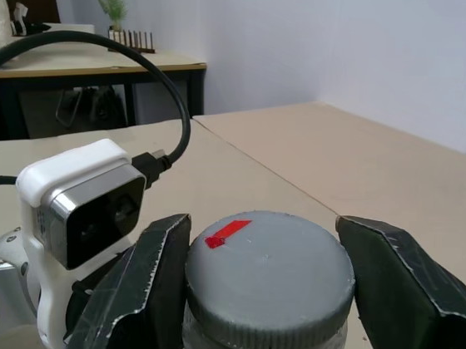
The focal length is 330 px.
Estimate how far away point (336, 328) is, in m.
0.077
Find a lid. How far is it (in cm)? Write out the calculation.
Location: (269, 278)
Endpoints: (188, 282), (354, 282)
Span in the image = 354 - 188 = 166 px
True span: about 4.2 cm
Distance from the camera = focal length * true span / span in the image = 330 * 4.2 / 166 = 8.3 cm
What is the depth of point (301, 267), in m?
0.086
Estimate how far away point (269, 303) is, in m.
0.076
